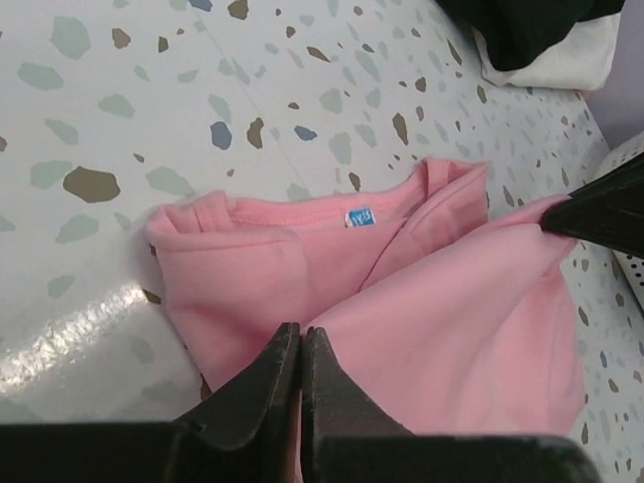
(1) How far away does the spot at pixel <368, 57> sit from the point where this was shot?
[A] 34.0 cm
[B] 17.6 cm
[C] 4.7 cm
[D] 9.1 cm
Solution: [A]
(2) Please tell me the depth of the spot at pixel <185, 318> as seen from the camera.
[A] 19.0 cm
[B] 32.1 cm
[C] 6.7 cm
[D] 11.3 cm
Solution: [A]
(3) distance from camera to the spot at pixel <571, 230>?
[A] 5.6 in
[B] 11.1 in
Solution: [B]
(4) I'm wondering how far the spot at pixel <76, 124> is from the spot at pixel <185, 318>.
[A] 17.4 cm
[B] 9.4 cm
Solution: [B]
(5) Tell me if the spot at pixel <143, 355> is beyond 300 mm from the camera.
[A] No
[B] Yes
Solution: [A]
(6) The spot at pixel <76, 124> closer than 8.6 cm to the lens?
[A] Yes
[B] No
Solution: [B]
